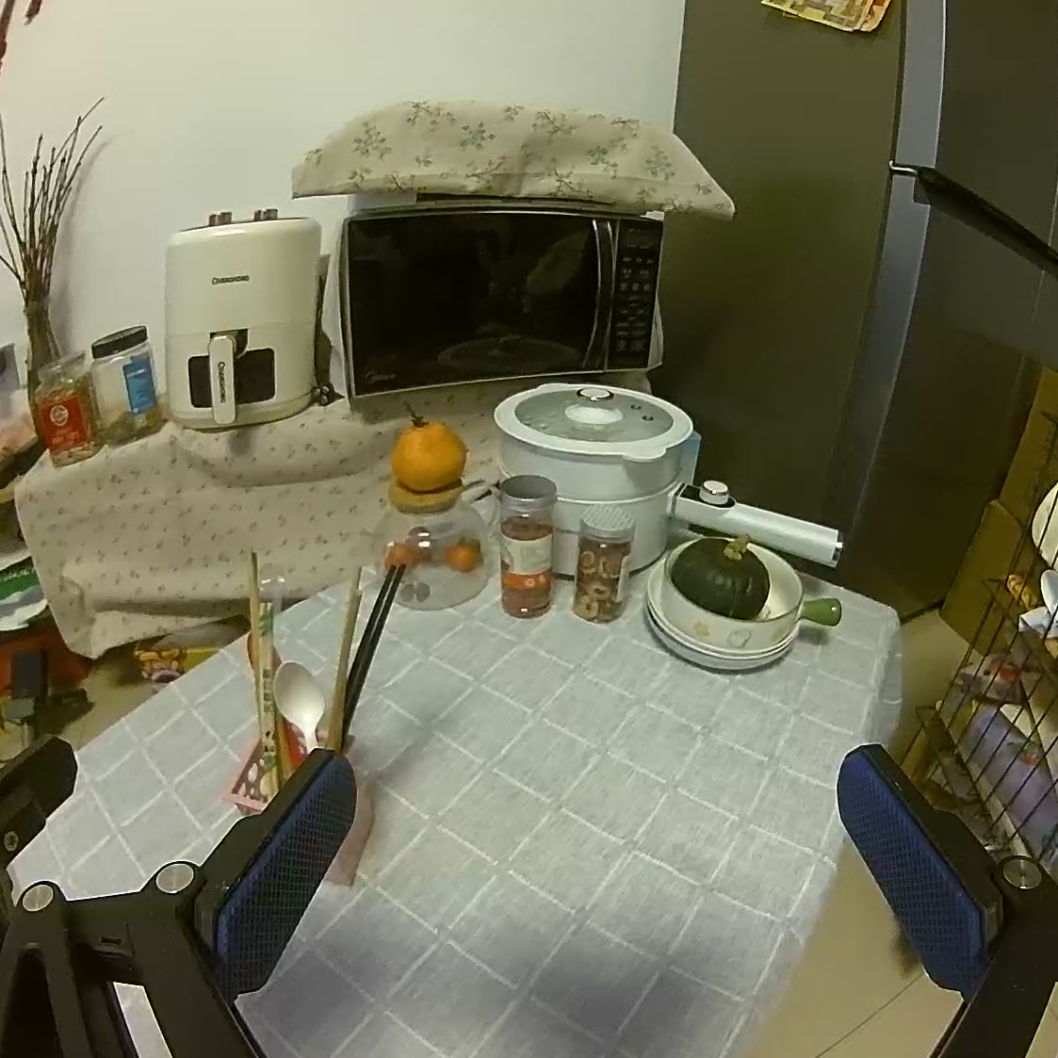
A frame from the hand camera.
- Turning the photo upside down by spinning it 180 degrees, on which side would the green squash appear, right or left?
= left
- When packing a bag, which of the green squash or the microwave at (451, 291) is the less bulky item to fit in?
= the green squash
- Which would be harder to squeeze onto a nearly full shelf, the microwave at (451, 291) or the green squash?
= the microwave
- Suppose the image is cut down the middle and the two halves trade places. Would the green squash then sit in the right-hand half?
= no
